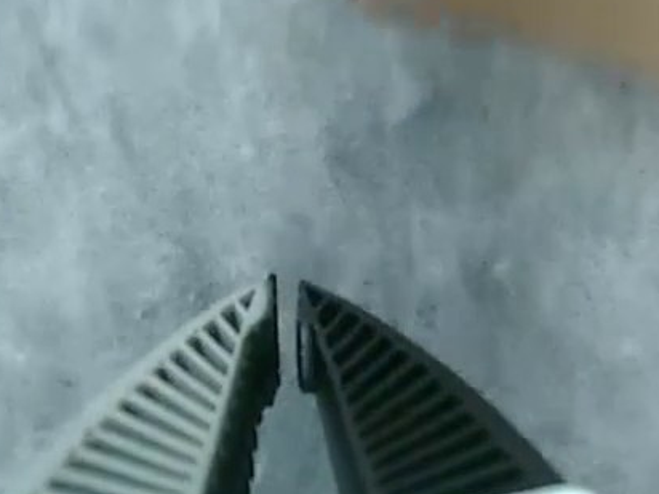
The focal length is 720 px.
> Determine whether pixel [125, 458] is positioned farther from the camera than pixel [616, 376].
No
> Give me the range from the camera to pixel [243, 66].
165 millimetres
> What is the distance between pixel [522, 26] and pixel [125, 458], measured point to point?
135 millimetres
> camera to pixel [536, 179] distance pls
167 millimetres
